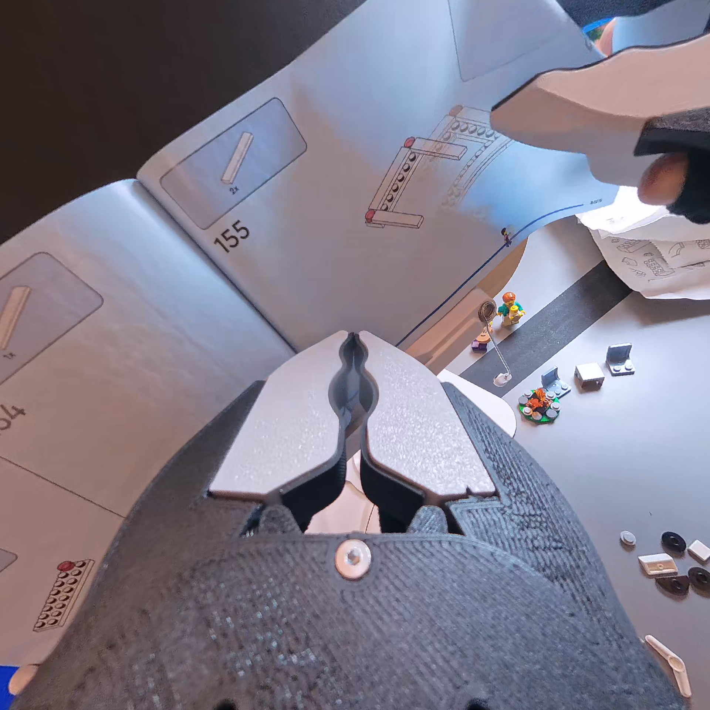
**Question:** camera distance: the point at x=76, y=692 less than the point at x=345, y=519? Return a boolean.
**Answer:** true

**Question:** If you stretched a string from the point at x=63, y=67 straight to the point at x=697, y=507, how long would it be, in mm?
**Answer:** 376 millimeters

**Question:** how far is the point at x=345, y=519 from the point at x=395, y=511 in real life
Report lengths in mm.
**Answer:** 240 millimeters

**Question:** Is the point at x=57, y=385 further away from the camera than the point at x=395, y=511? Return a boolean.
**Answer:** true

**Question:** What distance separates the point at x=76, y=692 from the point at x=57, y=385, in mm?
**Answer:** 96 millimeters

